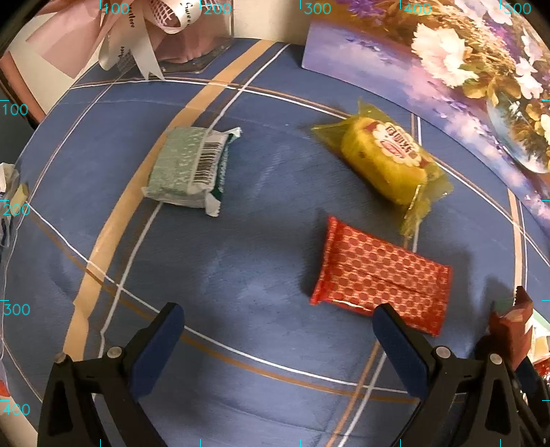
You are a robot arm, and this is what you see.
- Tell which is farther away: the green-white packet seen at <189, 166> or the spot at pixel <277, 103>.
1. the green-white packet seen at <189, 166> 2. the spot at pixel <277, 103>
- 2. the spot at pixel <277, 103>
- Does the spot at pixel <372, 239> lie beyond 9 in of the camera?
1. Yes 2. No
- 2. No
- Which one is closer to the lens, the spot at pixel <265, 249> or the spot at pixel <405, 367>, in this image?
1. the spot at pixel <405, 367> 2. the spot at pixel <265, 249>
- 1. the spot at pixel <405, 367>
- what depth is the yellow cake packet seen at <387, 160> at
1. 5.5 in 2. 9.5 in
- 1. 5.5 in
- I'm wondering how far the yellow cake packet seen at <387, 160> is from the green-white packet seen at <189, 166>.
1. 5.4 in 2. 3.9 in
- 1. 5.4 in
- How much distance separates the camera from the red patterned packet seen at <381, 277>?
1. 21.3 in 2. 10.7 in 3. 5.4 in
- 3. 5.4 in
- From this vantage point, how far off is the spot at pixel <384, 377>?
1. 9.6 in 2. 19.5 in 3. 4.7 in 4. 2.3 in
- 3. 4.7 in
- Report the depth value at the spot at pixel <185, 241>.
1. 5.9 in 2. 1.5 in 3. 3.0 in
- 1. 5.9 in
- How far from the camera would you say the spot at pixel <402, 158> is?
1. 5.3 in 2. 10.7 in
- 1. 5.3 in
